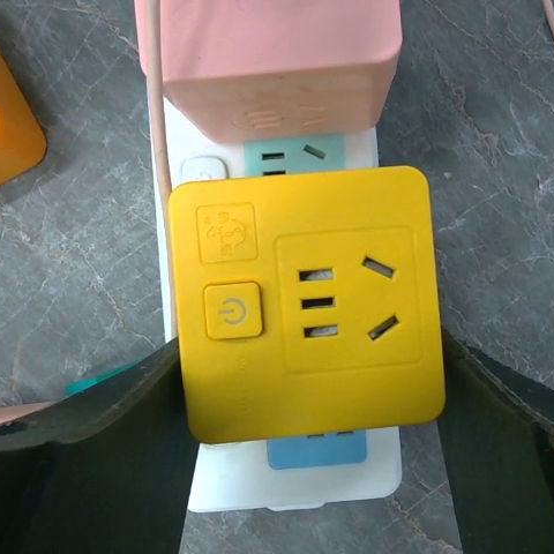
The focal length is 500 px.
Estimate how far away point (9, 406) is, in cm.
19.6
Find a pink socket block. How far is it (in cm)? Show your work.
Position in the image: (278, 66)
Edge pixels: (163, 71), (394, 71)
Apparent size = 394 − 163 = 231 px
Real size ≈ 5.3 cm
Depth = focal length × real size / apparent size = 500 × 5.3 / 231 = 11.5 cm
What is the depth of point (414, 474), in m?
0.202
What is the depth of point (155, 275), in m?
0.200
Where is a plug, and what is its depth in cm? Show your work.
Position in the image: (305, 266)
Edge pixels: (177, 315), (435, 293)
Apparent size = √((435 − 177)² + (315 − 293)²) = 259 px
Real size ≈ 5.7 cm
Depth = focal length × real size / apparent size = 500 × 5.7 / 259 = 11.0 cm
